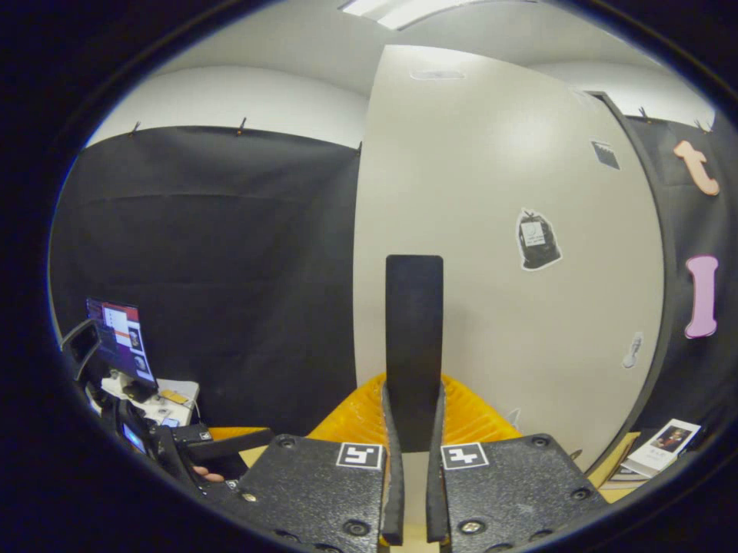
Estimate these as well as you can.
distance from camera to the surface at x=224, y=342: 401 millimetres
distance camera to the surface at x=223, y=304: 406 millimetres
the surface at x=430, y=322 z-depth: 112 millimetres
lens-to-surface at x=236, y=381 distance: 402 millimetres
